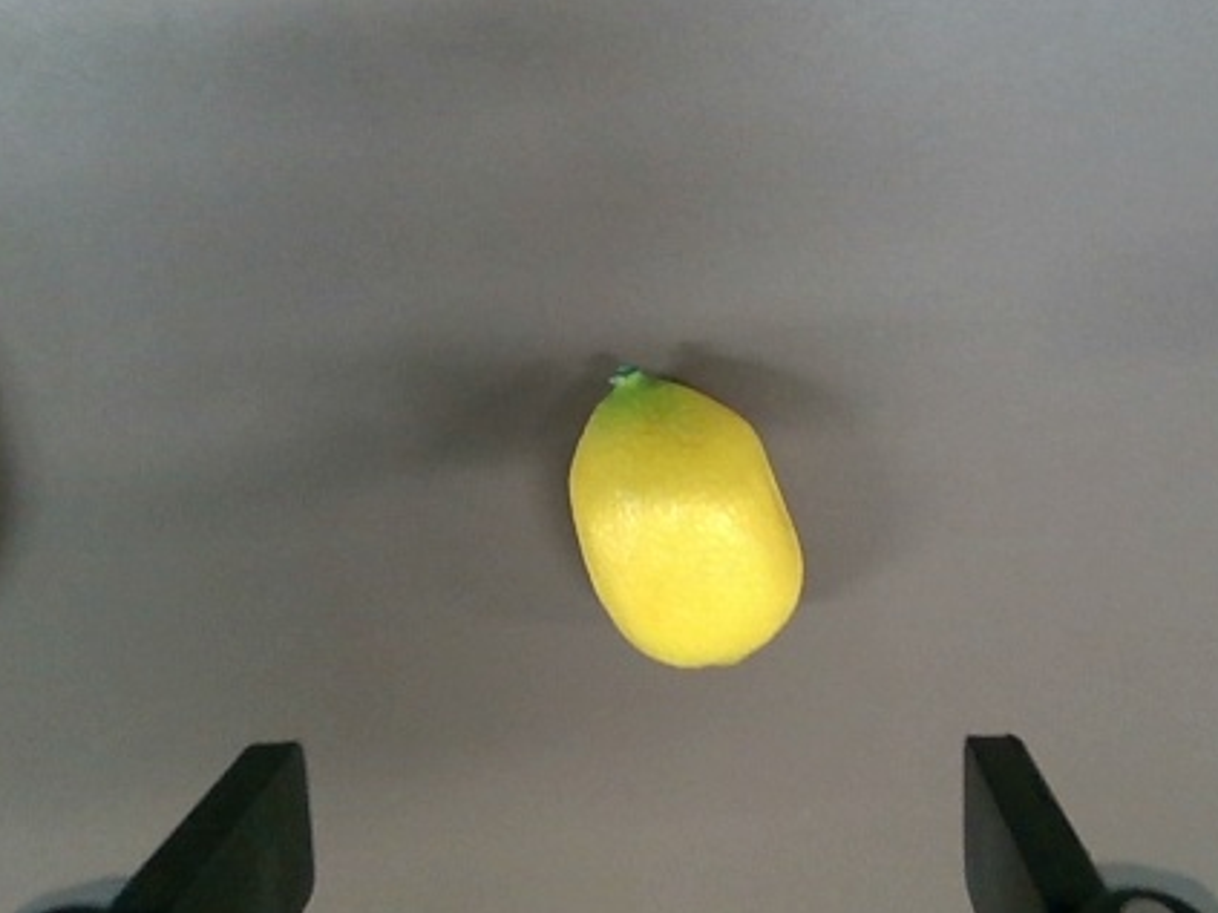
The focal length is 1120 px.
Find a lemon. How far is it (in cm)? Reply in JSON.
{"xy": [689, 542], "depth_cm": 29.9}
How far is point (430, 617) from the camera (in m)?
0.374
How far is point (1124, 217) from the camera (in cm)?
31.9
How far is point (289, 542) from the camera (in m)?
0.365
